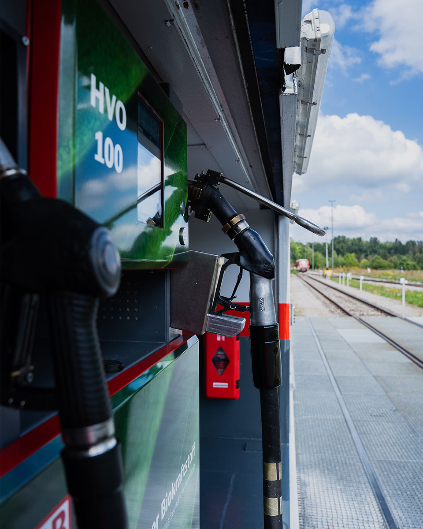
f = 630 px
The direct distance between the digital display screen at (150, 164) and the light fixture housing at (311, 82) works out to 25.0 in.
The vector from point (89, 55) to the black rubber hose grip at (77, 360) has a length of 18.7 in.
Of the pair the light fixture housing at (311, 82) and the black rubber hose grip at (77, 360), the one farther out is the light fixture housing.
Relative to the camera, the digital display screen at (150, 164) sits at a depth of 47.8 in.
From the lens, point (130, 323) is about 56.7 in away.
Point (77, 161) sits 37.2 in from the camera.
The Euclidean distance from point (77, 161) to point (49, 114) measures 3.2 in.
